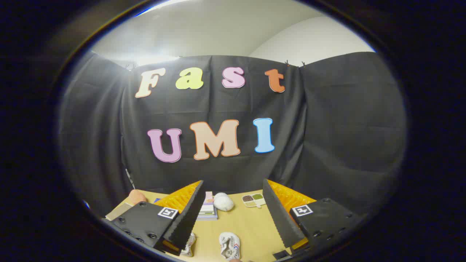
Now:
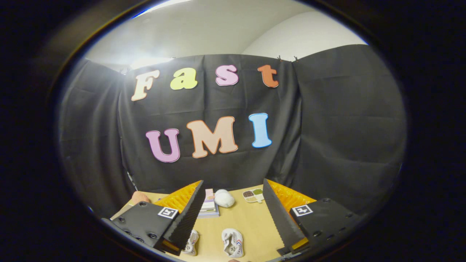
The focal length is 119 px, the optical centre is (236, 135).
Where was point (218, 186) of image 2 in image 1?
[218, 189]
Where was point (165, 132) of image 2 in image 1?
[167, 132]
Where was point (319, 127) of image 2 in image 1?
[322, 135]
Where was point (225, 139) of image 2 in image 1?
[227, 142]
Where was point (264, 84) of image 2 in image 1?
[271, 88]
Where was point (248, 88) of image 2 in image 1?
[254, 92]
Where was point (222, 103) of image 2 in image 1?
[227, 106]
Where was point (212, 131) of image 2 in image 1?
[216, 134]
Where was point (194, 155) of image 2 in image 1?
[196, 156]
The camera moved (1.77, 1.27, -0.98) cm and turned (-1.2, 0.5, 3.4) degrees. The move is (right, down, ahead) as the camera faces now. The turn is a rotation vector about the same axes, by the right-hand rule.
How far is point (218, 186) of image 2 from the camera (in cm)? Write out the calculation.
Match in image 1: (218, 189)
Lens distortion: too large to triangulate
Depth ≈ 92.1 cm
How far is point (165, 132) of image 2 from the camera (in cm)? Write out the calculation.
Match in image 1: (167, 132)
Lens distortion: too large to triangulate
Depth ≈ 80.9 cm
